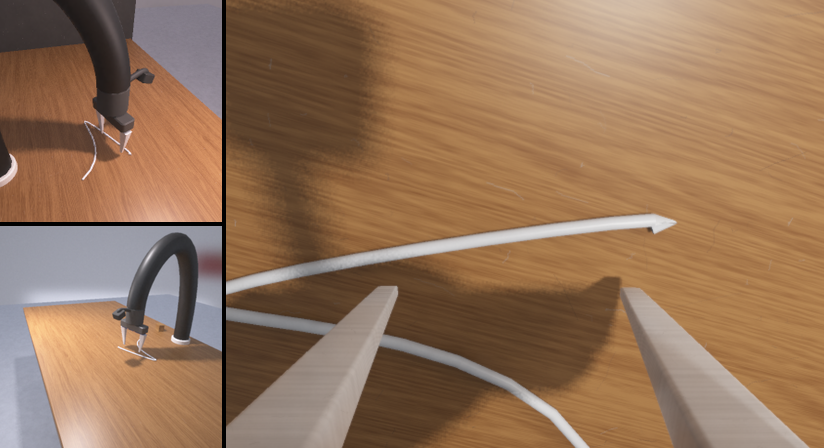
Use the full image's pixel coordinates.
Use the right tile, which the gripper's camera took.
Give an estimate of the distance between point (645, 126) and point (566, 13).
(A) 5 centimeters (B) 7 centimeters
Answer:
A
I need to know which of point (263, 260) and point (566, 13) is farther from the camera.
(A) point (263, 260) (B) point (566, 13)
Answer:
A
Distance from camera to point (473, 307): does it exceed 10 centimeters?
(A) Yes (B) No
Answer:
A
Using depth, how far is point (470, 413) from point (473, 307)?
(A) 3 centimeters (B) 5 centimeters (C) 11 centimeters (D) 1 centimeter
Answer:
B
